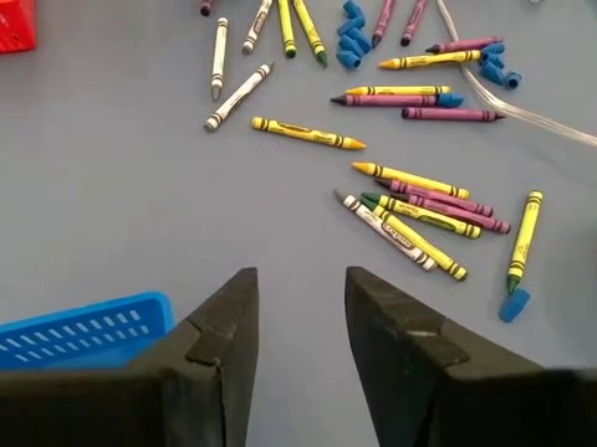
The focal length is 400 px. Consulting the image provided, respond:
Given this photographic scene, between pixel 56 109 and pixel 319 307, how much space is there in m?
0.252

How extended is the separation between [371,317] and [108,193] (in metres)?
0.250

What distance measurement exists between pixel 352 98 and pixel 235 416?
0.310 metres

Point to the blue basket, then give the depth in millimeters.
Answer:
(56, 334), 205 millimeters

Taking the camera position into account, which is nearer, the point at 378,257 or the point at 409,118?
the point at 378,257

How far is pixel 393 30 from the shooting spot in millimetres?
390

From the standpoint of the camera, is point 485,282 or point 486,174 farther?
point 486,174

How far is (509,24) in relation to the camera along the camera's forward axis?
41.7 cm

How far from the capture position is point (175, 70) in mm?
333

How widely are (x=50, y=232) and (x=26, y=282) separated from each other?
0.036 metres

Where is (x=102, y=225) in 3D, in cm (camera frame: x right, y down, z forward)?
(-13.7, 0.1, 27.2)

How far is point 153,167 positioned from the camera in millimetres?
296

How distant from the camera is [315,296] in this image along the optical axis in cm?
27.7

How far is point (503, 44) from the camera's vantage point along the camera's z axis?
15.86 inches

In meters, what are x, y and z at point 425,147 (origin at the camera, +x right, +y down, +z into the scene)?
(0.103, -0.063, 0.341)

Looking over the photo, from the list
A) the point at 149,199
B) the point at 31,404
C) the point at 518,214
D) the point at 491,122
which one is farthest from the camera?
the point at 491,122

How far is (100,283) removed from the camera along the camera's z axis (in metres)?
0.257

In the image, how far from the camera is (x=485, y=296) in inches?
11.68
